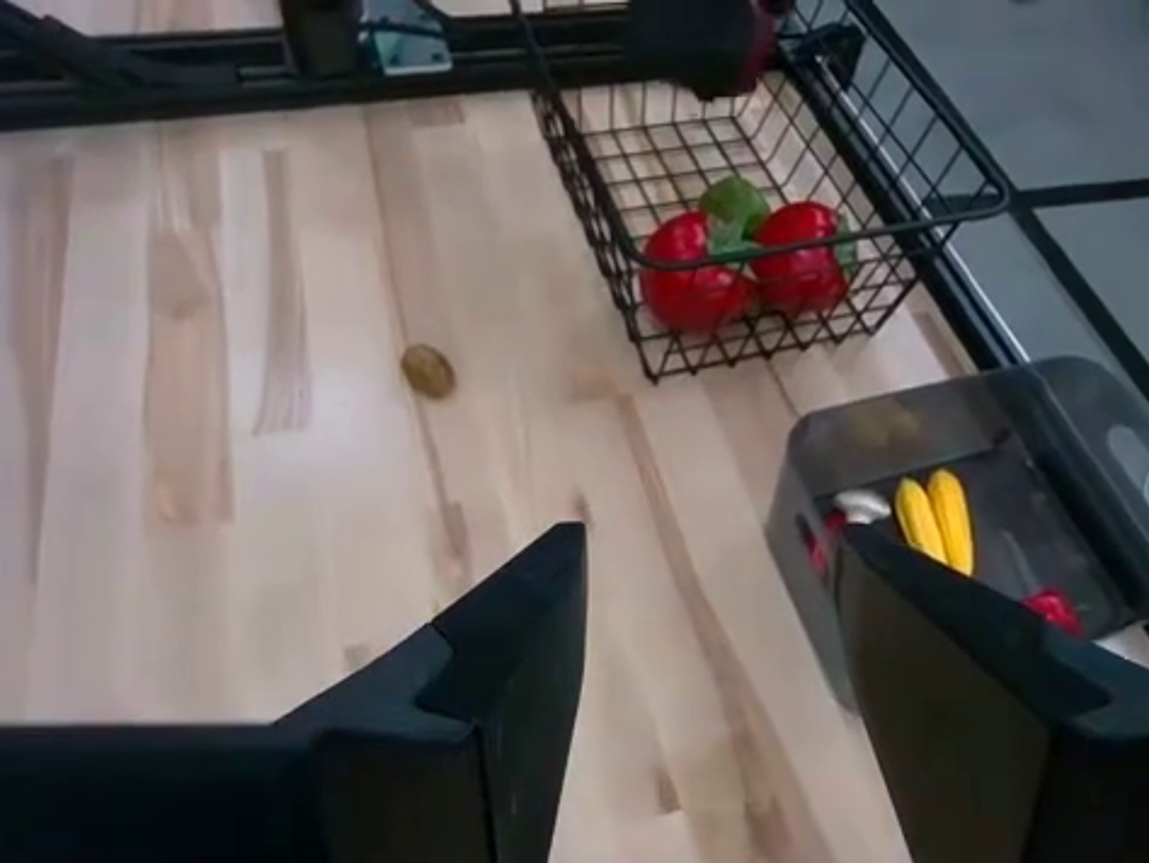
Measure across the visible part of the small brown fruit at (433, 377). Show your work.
Actual span ≈ 3.5 cm
Edge pixels: (406, 350), (450, 394)
Span in the image = √((450 - 406)² + (394 - 350)²) = 62 px
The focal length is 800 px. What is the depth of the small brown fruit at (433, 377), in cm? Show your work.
Depth = focal length · actual span / span in the image = 800 · 3.5 / 62 = 45.2 cm
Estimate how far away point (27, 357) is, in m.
0.431
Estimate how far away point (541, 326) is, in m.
0.489
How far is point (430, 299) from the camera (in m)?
0.489
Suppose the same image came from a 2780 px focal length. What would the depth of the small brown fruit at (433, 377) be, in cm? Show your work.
Depth = focal length · actual span / span in the image = 2780 · 3.5 / 62 = 156.9 cm
